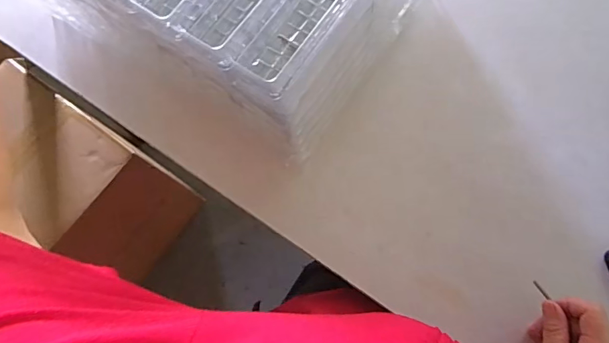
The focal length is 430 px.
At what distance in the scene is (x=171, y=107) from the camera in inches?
22.84

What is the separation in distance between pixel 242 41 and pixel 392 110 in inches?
9.33

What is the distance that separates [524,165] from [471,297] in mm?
176

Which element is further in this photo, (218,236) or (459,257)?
(218,236)

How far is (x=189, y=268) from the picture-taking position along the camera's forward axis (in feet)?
3.963

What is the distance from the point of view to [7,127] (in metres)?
0.866

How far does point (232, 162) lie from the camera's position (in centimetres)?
56.7

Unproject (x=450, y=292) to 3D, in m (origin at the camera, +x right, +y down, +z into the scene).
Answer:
(0.173, 0.142, 0.505)

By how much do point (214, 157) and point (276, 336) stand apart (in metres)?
0.310

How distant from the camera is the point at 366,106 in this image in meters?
0.548

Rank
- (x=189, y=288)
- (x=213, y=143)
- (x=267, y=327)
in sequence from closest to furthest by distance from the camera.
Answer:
(x=267, y=327)
(x=213, y=143)
(x=189, y=288)

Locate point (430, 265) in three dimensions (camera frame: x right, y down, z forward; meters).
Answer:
(0.152, 0.112, 0.513)

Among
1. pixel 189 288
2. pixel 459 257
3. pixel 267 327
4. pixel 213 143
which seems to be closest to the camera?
pixel 267 327

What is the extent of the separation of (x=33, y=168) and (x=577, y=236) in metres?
0.909

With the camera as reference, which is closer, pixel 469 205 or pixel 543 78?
pixel 469 205

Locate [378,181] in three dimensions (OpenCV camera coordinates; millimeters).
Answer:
(95, 12, 538)

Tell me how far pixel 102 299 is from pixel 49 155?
27.25 inches

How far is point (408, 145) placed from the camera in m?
0.544

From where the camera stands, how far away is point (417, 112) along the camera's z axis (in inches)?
21.55

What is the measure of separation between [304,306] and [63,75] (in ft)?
1.470

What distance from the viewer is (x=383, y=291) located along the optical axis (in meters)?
0.512

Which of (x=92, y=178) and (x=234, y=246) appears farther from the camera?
(x=234, y=246)

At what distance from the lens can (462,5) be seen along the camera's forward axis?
0.609 m
